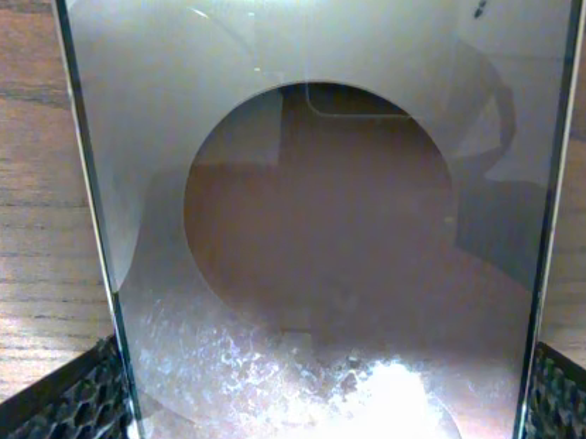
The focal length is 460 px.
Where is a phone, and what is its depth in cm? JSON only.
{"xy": [324, 92], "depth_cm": 7.6}
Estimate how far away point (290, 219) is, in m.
0.083
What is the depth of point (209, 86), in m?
0.076
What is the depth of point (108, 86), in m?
0.077
